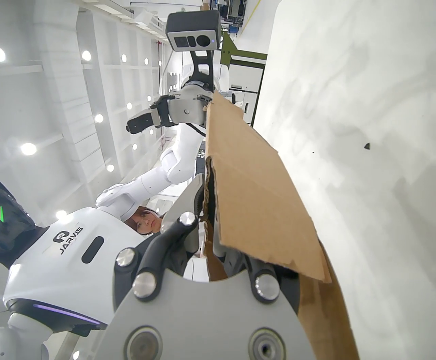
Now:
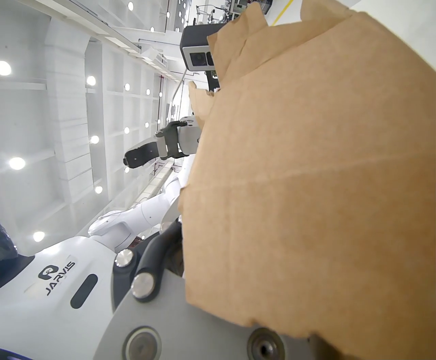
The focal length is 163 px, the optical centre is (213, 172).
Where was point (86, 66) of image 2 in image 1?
[79, 40]
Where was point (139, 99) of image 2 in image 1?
[138, 71]
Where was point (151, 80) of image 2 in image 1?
[149, 48]
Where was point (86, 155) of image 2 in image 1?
[93, 135]
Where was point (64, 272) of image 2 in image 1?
[74, 235]
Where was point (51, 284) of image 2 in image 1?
[64, 245]
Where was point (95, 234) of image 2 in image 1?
[102, 205]
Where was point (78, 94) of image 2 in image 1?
[76, 72]
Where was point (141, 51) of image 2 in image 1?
[134, 16]
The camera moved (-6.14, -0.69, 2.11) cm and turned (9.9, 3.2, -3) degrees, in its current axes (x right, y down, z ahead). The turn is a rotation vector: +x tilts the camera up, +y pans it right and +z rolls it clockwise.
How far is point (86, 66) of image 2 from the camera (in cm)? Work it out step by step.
In image 1: (79, 40)
Lens distortion: too large to triangulate
Depth ~ 400.2 cm
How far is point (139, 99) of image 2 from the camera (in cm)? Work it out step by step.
In image 1: (138, 71)
Lens distortion: small
Corrected for the turn = (138, 71) rotated by (-9.9, -3.2, 3) degrees = (138, 101)
Disparity in y = 101 - 99 = 2 px, too small to triangulate
Depth ~ 604.5 cm
